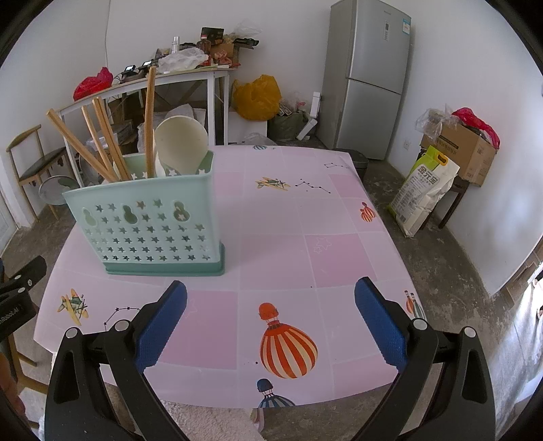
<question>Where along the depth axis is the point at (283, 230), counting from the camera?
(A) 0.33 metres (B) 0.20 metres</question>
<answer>(A)</answer>
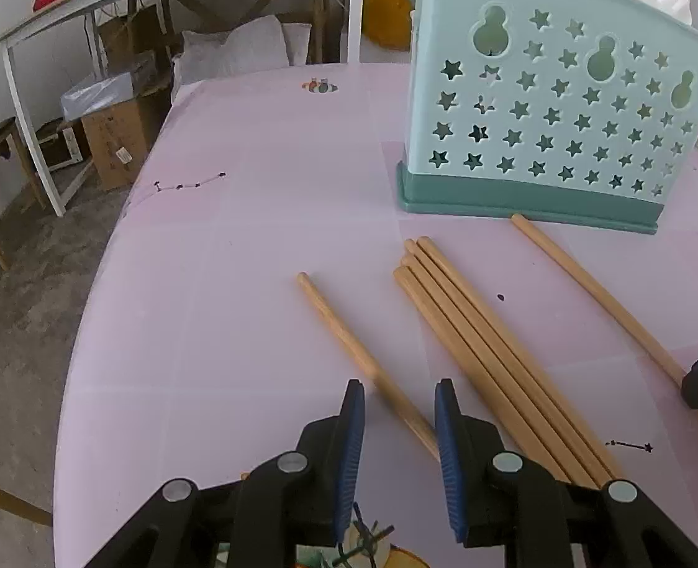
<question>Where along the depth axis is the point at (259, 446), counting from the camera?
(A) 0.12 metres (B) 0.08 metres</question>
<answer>(A)</answer>
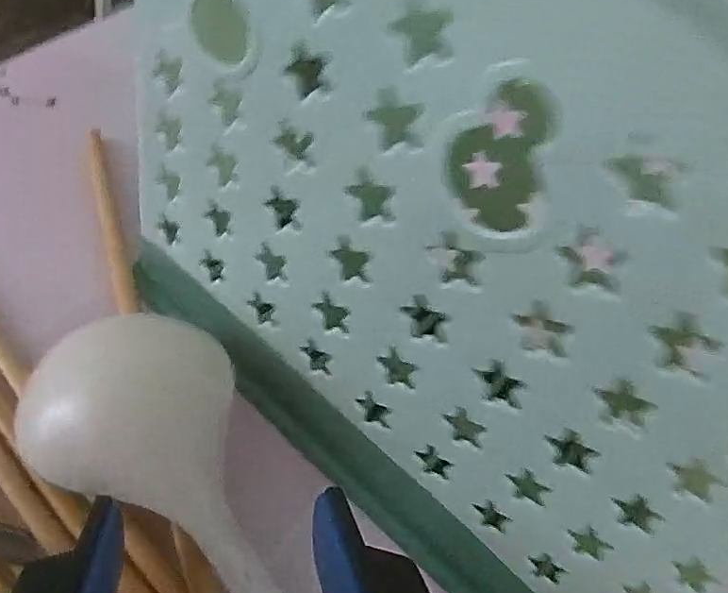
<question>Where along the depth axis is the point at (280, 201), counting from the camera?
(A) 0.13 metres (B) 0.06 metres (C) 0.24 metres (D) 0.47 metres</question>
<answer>(A)</answer>
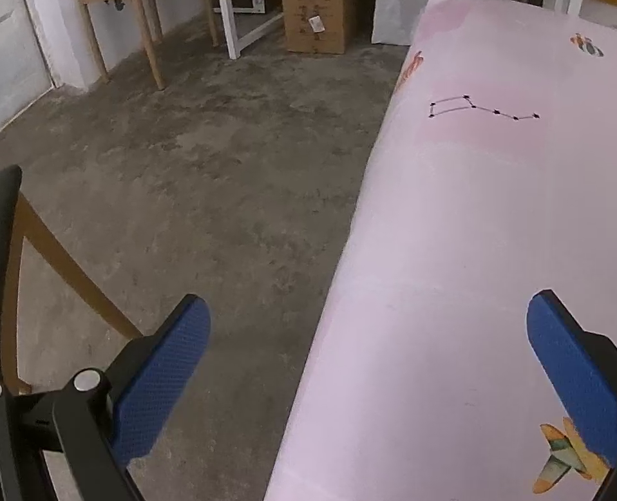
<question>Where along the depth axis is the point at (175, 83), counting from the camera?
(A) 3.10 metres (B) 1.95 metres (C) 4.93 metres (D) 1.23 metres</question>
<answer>(D)</answer>
